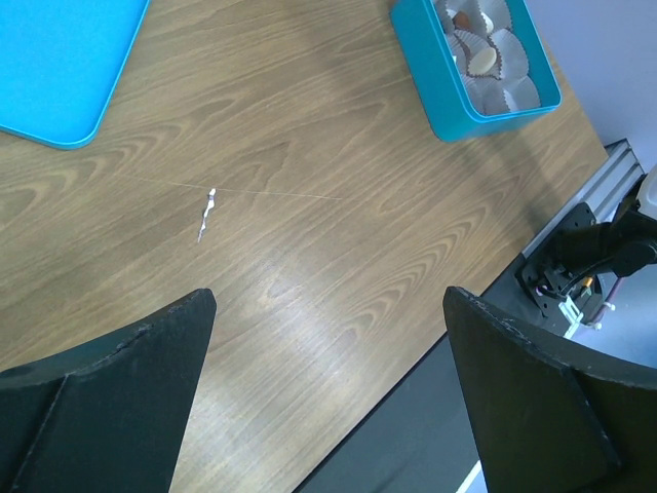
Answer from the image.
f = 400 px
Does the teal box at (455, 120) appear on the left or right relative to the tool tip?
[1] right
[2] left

1

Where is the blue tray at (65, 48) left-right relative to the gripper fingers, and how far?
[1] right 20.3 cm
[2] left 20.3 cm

2

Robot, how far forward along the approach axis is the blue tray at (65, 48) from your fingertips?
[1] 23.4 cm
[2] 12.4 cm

1

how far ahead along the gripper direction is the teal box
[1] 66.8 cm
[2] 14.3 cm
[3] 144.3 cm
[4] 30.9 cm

4

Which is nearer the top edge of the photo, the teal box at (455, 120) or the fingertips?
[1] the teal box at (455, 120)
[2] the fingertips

1

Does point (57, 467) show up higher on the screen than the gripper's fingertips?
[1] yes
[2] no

2

